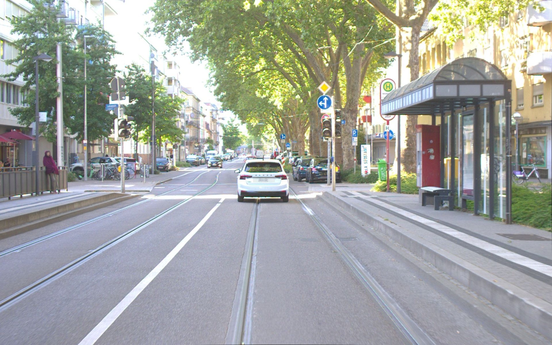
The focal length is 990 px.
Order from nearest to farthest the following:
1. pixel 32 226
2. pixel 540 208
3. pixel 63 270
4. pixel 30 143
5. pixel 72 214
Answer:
pixel 63 270, pixel 540 208, pixel 32 226, pixel 72 214, pixel 30 143

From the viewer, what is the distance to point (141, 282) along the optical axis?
11.7 meters

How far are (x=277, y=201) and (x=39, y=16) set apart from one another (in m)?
31.2

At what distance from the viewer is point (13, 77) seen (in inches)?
2431

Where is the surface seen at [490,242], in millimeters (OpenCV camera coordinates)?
(2988, 1012, 13598)

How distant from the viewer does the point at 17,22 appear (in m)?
63.6

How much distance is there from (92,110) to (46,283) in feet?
184

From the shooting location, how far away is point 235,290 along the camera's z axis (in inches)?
447

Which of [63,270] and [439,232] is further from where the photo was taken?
[439,232]

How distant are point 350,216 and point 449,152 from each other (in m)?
2.95

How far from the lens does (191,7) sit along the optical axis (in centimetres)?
5074

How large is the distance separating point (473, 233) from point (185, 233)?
6.24 meters

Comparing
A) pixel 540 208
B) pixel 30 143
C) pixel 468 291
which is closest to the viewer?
pixel 468 291

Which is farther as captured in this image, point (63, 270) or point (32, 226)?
point (32, 226)

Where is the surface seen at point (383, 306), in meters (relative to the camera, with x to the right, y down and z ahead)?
(1.10, 1.38, 9.99)

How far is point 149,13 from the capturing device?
62254 millimetres

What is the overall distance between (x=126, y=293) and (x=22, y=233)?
874 cm

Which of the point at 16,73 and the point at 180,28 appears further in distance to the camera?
the point at 16,73

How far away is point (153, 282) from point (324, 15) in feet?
124

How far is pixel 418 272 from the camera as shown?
12.7m

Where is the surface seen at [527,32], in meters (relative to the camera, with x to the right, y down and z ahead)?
(15.66, -8.41, 61.03)

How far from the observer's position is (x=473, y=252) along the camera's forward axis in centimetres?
1218

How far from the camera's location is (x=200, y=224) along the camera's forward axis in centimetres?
2177
